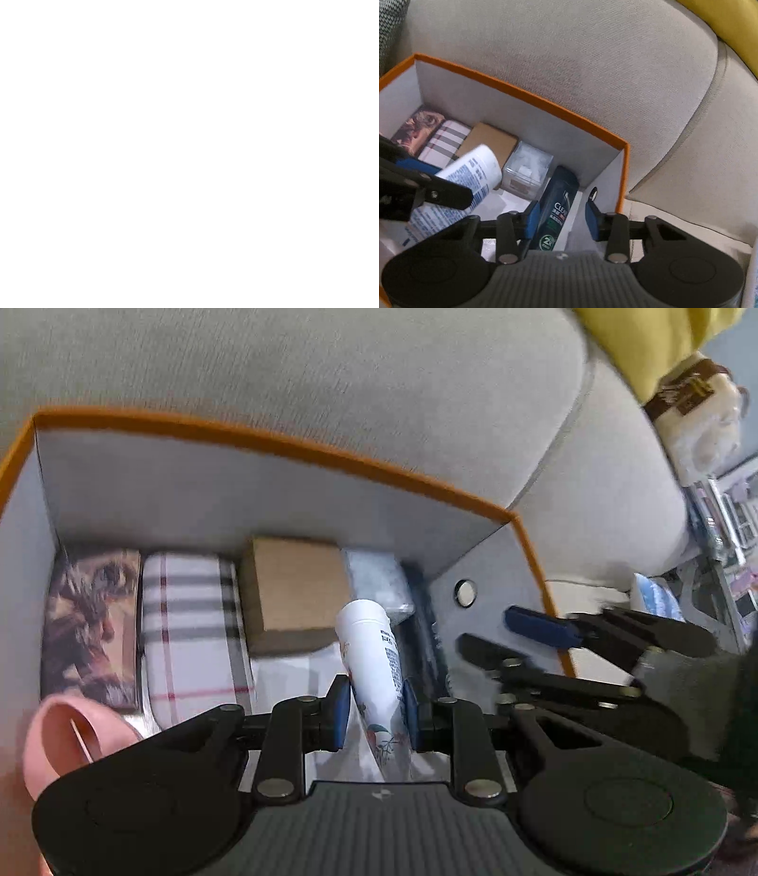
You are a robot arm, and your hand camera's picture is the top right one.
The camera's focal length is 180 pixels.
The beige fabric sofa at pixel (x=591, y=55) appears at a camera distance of 9.0in.
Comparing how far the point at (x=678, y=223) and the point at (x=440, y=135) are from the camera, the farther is the point at (x=678, y=223).
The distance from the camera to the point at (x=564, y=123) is 8.8in.
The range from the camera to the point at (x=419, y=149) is 8.6in.
